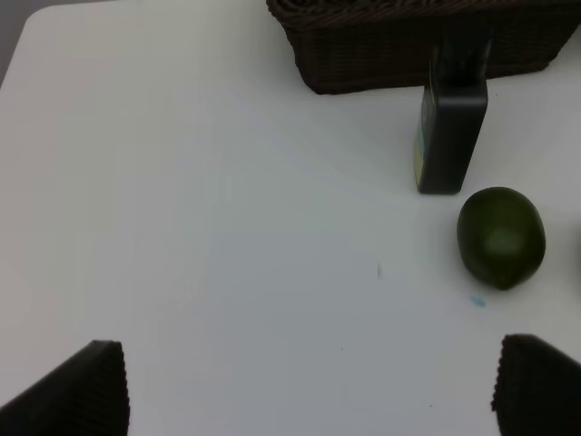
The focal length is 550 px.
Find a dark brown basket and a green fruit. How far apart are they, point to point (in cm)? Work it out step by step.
Dark brown basket: pixel (354, 45), depth ≈ 46.1 cm
Green fruit: pixel (501, 232), depth ≈ 37.0 cm
Offset across the image ≈ 17.7 cm
Depth offset = 46.1 - 37.0 = 9.1 cm
Distance = √(offset across the image² + depth offset²) = √(17.7² + 9.1²) = 19.9 cm
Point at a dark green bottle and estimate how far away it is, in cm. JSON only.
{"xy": [455, 104], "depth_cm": 36.8}
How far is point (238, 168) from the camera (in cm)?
47.0
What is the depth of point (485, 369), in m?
0.362
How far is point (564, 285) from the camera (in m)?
0.397
